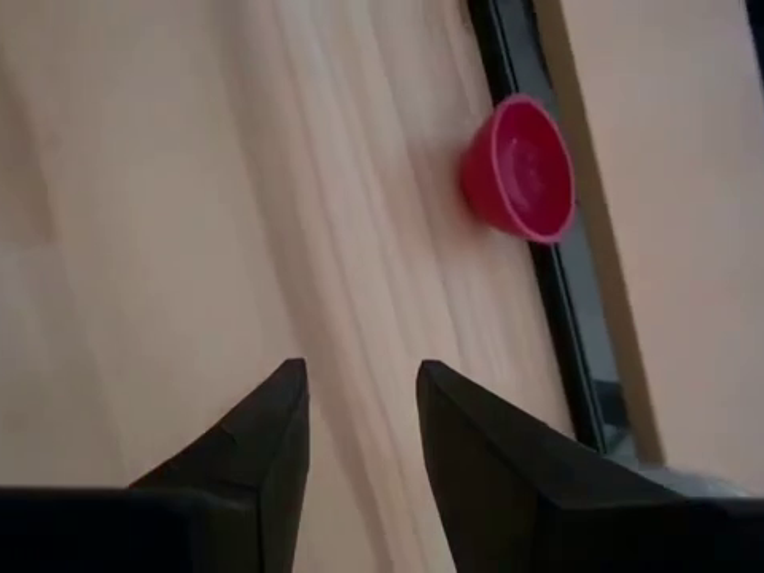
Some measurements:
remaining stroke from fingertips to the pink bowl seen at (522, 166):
34.6 centimetres
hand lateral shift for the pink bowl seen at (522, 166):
right by 16.7 centimetres
